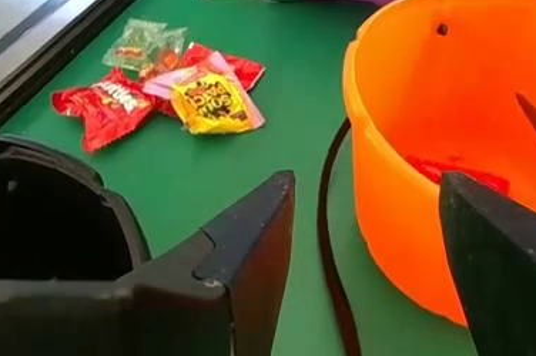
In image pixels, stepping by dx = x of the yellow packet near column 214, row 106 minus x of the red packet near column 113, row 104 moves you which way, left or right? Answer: right
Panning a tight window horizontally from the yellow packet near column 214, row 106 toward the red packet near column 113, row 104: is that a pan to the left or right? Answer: left
